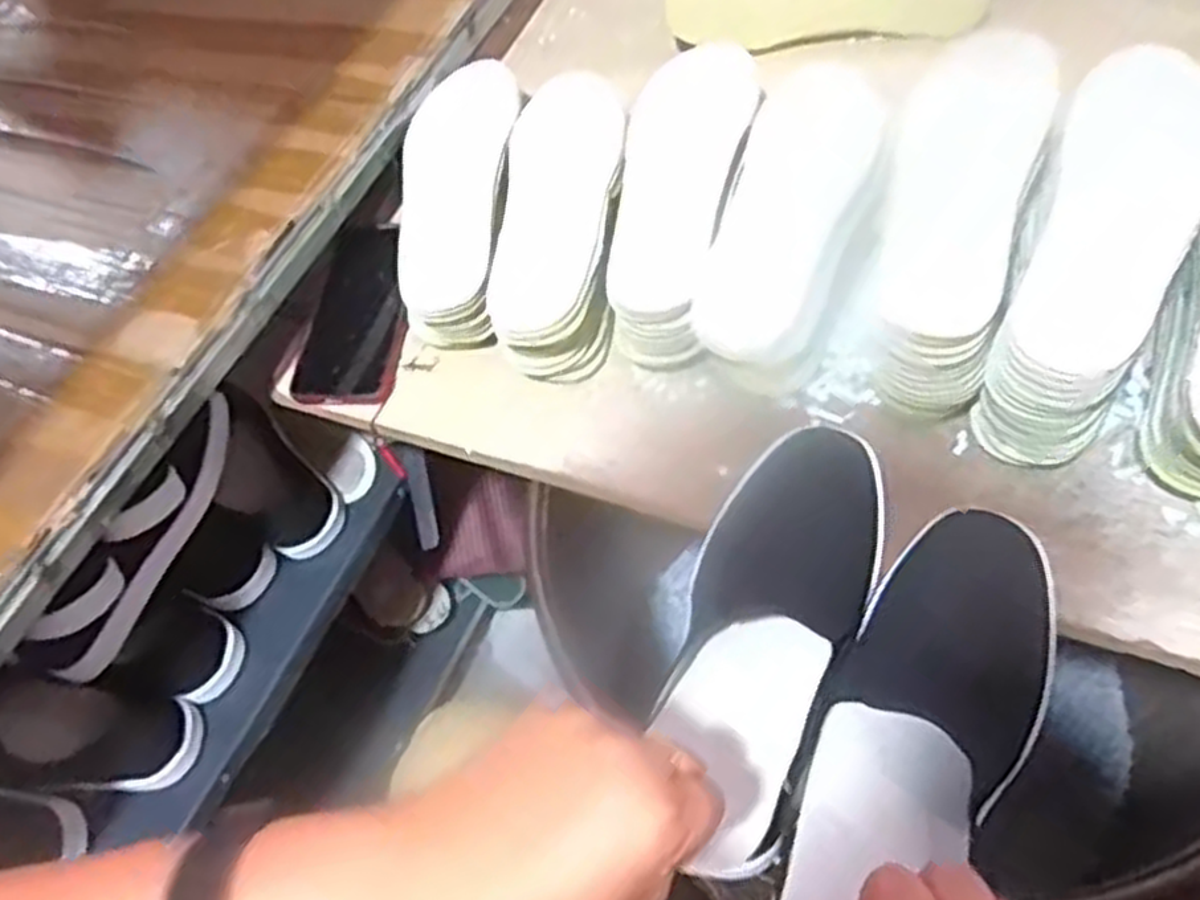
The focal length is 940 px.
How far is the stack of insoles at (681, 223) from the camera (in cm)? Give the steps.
Edges: (712, 43), (637, 365)
True size ≈ 24.0 cm
Size in pixels = sqrt((712 - 637)^2 + (365 - 43)^2) = 331 px
Distance from the camera = focal length * true size / size in pixels = 940 * 24.0 / 331 = 68.2 cm
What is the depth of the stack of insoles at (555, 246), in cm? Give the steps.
Edges: (567, 72), (547, 381)
True size ≈ 22.4 cm
Size in pixels = sqrt((567 - 547)^2 + (381 - 72)^2) = 310 px
Distance from the camera = focal length * true size / size in pixels = 940 * 22.4 / 310 = 67.9 cm
